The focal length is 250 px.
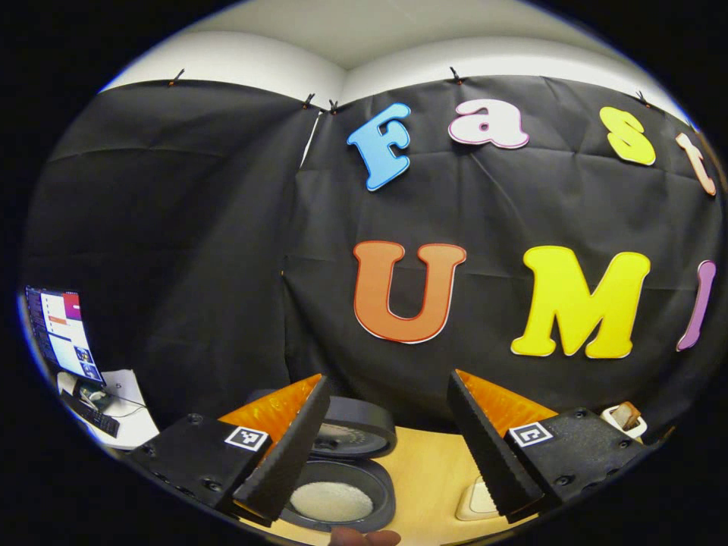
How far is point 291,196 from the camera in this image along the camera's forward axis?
0.846 metres

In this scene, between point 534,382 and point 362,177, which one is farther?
point 362,177

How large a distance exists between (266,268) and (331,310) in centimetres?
28.9

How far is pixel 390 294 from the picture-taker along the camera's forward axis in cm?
64.2

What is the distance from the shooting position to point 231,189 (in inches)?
26.90

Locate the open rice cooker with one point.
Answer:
(340, 497)

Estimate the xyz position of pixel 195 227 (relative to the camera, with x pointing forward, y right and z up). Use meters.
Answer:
(0.621, -0.548, 0.165)

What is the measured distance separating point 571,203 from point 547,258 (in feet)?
0.531

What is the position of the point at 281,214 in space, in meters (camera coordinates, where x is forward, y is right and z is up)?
(0.823, -0.305, 0.239)

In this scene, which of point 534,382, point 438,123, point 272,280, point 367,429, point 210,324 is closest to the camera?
point 367,429

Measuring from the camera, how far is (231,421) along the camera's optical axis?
0.078 m

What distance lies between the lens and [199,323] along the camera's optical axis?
2.110ft

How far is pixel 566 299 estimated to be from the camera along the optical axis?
376 mm

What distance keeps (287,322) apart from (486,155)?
0.866m

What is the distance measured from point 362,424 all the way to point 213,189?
0.820 metres

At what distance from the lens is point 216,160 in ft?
2.003

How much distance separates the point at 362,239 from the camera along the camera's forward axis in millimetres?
715
